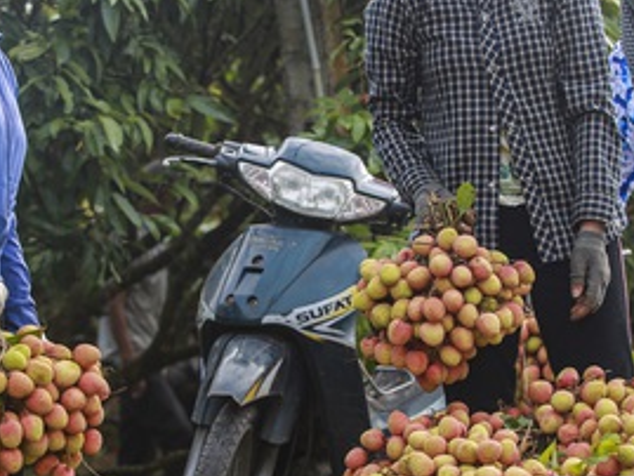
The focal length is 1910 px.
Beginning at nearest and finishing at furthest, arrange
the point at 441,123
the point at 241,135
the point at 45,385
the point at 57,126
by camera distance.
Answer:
the point at 45,385, the point at 441,123, the point at 57,126, the point at 241,135

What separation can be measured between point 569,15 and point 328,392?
147cm

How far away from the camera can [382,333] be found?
5.07 metres

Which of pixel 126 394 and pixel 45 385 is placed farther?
pixel 126 394

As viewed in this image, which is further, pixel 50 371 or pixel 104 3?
pixel 104 3

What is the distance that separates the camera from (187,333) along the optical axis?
899cm

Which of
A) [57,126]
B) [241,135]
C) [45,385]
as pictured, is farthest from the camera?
[241,135]

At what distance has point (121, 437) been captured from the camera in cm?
948

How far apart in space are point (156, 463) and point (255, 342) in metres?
2.53

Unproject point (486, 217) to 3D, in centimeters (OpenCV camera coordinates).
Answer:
(48, -6, 547)

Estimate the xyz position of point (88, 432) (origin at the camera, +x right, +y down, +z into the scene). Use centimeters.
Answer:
(-54, 46, 453)

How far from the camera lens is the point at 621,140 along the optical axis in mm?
5825

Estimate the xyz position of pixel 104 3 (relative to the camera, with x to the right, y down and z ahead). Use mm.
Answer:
(-790, -873, 7119)

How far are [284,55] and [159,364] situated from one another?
1.64 metres

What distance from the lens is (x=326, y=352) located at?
607cm

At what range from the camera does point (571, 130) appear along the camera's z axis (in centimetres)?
549

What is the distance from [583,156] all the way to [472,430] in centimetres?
98

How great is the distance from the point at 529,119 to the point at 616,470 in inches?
44.9

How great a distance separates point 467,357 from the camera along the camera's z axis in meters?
4.97

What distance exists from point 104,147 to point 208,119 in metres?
0.82

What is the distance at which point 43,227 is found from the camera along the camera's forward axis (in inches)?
286

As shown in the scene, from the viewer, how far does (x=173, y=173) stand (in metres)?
7.84

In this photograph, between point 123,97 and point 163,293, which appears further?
point 163,293
